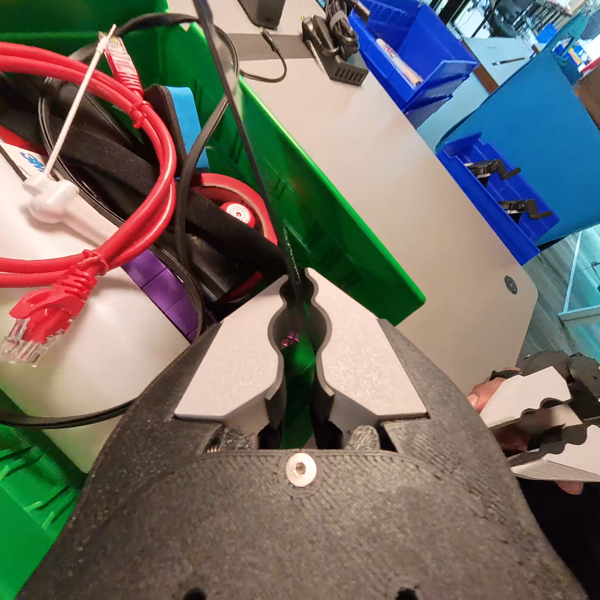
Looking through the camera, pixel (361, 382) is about 7.2 cm away.
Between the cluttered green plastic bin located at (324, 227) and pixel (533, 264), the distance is 337.8 cm.
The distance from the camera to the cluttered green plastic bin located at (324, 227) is 19.2 cm.
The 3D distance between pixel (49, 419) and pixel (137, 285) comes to 7.8 cm.
